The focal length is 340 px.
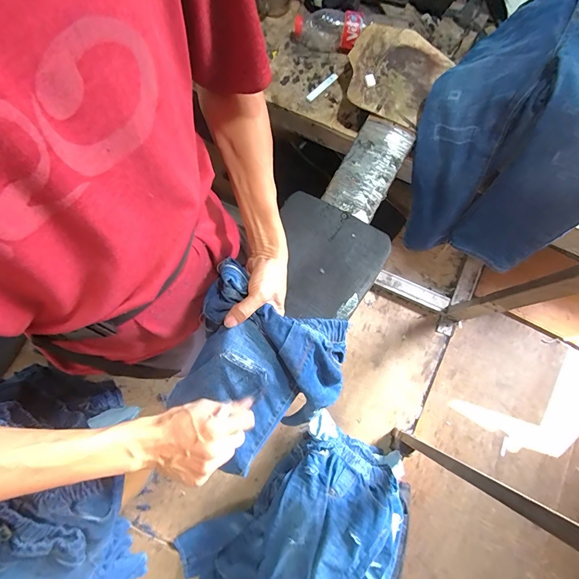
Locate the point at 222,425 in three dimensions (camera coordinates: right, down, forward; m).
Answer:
(-0.081, 0.165, 0.412)

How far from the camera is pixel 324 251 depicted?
564 millimetres

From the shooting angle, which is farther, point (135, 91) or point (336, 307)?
point (336, 307)

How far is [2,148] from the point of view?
0.187m

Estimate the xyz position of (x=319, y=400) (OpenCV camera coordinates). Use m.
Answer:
(0.046, 0.169, 0.516)

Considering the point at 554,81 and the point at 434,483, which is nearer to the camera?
the point at 554,81

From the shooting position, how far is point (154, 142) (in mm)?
269

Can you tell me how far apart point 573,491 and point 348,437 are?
0.931 m

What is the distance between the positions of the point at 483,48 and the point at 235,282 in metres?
0.563

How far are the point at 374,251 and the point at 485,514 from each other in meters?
1.408

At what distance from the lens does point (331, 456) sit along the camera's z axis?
1115 mm

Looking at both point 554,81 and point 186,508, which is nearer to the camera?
point 554,81

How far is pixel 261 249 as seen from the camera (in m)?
0.480

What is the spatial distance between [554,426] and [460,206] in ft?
4.189

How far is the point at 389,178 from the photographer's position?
0.606 m

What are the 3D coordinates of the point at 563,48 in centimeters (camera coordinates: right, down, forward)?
(35.7, -31.4, 44.1)

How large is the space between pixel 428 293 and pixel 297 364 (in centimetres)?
111.4

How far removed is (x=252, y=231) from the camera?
0.477 m

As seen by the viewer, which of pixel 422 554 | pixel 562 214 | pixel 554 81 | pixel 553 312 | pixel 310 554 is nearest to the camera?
pixel 554 81

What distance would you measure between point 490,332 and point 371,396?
57.8 centimetres

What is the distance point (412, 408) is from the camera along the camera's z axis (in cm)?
140.6

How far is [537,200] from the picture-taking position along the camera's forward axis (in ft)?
1.962

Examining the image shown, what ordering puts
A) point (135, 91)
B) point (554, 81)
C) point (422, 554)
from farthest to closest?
point (422, 554)
point (554, 81)
point (135, 91)
